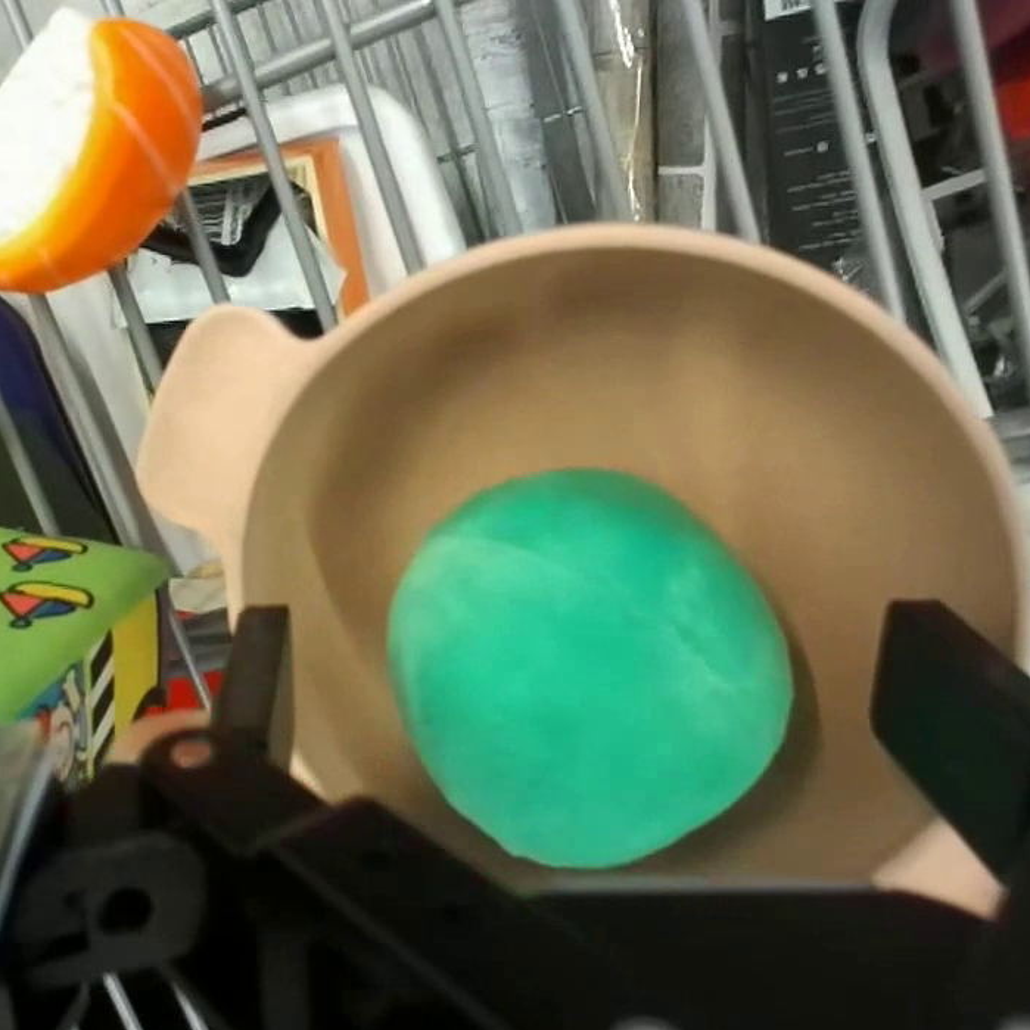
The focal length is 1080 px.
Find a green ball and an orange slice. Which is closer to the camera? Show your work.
Green ball: pixel (591, 657), depth ≈ 16.3 cm
Orange slice: pixel (61, 179), depth ≈ 18.6 cm
Depths: 16.3 < 18.6
Answer: green ball
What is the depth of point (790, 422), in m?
0.166
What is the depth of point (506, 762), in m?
0.170
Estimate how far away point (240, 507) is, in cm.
16.5
